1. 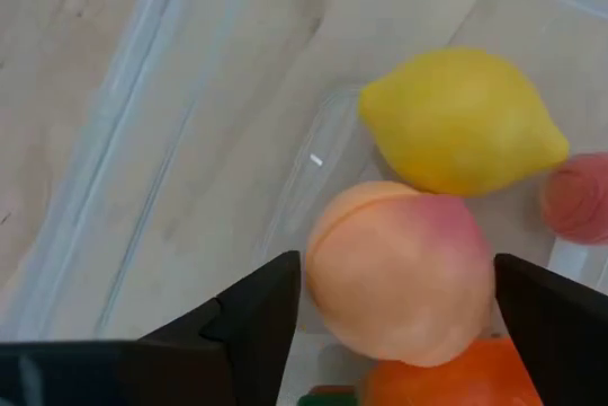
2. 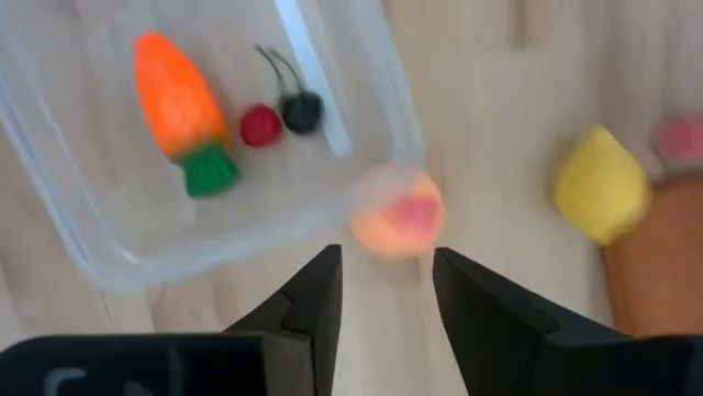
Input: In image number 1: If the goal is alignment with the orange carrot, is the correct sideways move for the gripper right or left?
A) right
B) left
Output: A
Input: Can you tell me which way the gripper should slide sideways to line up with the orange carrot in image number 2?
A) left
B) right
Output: A
